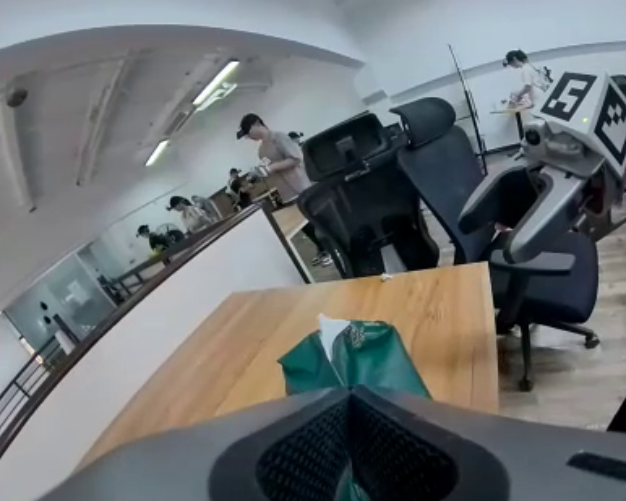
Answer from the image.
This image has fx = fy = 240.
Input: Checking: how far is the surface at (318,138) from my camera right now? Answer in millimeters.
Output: Around 820 mm
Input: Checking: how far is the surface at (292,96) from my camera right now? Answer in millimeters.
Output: Around 4264 mm
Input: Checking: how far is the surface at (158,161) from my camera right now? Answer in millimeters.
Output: Around 6070 mm
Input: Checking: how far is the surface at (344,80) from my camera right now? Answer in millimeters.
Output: Around 3712 mm
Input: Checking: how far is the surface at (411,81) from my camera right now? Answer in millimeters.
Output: Around 3195 mm
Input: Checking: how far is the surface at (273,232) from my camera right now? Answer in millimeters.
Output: Around 1383 mm
